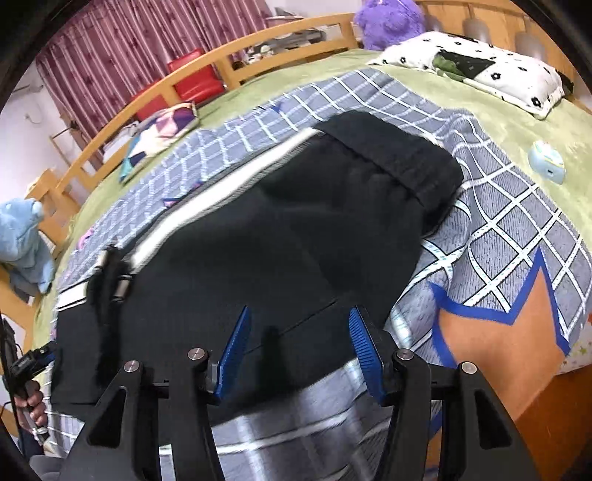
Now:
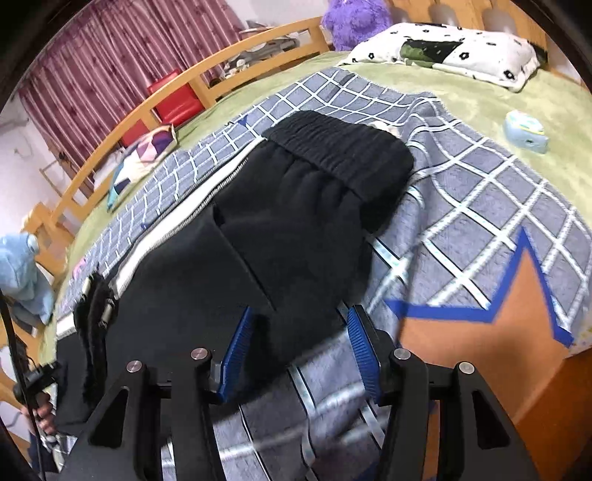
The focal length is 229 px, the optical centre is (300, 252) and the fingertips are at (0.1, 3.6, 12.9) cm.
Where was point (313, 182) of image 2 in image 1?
[379, 183]
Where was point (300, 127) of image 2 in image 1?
[359, 126]
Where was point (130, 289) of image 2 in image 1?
[151, 266]
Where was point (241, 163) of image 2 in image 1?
[291, 152]
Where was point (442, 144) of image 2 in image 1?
[477, 161]
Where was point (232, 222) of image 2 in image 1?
[279, 209]
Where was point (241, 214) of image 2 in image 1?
[290, 203]
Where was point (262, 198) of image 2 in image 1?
[315, 190]
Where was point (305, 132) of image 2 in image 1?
[366, 133]
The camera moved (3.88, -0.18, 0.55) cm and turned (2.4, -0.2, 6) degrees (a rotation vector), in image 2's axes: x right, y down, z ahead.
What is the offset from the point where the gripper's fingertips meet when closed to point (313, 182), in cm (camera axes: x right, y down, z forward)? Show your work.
Same point in image 1: (379, 183)
Lens distortion: too large to triangulate
Depth ≈ 13.5 cm
Right of the camera ≈ 0.8 cm
Down from the camera ≈ -4.3 cm
Offset = (right, down, depth) - fingertips = (0.8, -4.3, 13.5) - (0.1, 3.6, 12.9) = (0.7, -7.9, 0.6) cm
Between the fingers? no
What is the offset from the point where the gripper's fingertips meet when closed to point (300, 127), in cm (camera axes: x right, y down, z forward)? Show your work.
Same point in image 1: (359, 126)
Lens distortion: too large to triangulate
Depth ≈ 16.7 cm
Right of the camera ≈ 0.0 cm
Down from the camera ≈ -10.3 cm
Offset = (right, down, depth) - fingertips = (0.0, -10.3, 16.7) - (0.1, 3.6, 12.9) = (-0.1, -13.9, 3.8) cm
Between the fingers? no
